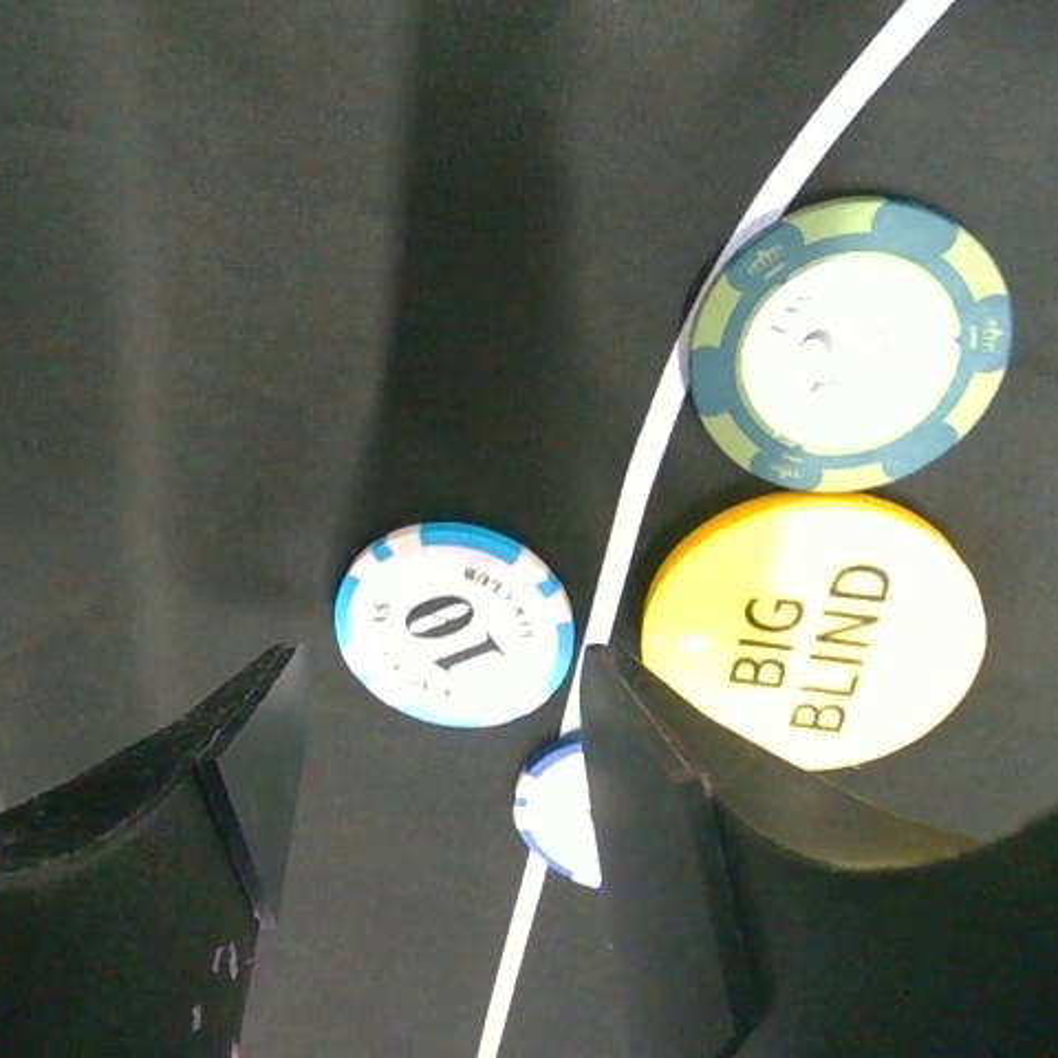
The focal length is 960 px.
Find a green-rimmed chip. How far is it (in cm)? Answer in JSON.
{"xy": [849, 342], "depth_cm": 12.4}
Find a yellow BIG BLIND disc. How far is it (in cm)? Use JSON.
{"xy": [814, 629], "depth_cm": 14.7}
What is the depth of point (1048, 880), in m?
0.037
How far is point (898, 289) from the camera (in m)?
0.120
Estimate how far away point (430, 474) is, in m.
0.147
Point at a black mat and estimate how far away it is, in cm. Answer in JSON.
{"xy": [137, 331], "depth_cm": 14.2}
